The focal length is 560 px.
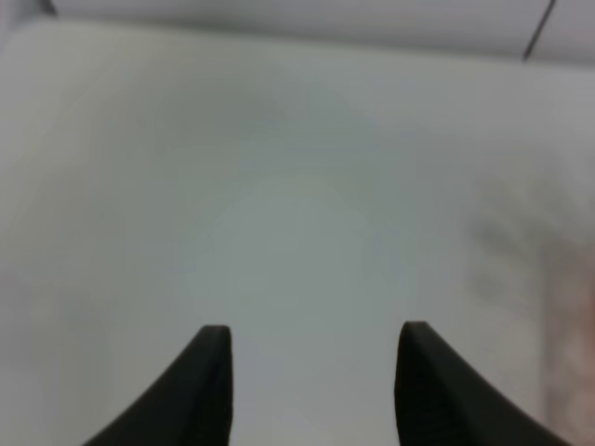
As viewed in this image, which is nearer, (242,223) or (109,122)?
(242,223)

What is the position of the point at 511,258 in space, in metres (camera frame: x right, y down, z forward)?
(0.140, 0.021, 0.380)

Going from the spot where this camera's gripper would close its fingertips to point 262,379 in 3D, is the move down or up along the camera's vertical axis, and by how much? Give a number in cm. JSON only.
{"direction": "down", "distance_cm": 6.1}

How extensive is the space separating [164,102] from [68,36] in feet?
0.373

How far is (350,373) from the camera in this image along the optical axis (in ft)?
1.120

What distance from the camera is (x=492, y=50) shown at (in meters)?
0.461

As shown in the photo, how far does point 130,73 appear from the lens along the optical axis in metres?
0.457

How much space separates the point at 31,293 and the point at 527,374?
1.024 feet

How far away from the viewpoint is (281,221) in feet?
1.280

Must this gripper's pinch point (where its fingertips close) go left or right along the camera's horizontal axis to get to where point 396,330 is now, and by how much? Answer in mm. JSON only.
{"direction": "right", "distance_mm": 56}

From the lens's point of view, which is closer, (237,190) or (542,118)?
(237,190)

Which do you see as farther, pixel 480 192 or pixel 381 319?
pixel 480 192

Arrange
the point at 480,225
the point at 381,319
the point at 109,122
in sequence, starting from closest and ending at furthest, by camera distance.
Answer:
the point at 381,319
the point at 480,225
the point at 109,122

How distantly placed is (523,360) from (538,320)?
30 millimetres

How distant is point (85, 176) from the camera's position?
16.04 inches

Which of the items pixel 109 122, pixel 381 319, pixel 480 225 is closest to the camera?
pixel 381 319

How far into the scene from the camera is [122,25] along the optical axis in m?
0.486

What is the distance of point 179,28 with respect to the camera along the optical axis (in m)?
0.495

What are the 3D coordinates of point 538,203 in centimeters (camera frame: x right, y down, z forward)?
(16.8, -1.7, 40.4)

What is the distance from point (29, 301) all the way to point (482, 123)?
34.6cm

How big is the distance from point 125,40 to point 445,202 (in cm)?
29.6

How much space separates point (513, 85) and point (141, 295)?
32.8 cm

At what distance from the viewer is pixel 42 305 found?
14.11 inches

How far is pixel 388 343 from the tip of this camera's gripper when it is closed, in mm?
236

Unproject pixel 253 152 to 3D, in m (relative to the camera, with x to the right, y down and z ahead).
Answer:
(-0.036, -0.055, 0.421)

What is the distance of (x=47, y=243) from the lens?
379mm

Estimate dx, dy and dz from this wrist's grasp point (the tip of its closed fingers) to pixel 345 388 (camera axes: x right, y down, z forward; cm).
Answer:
(2.2, 6.6, 21.3)
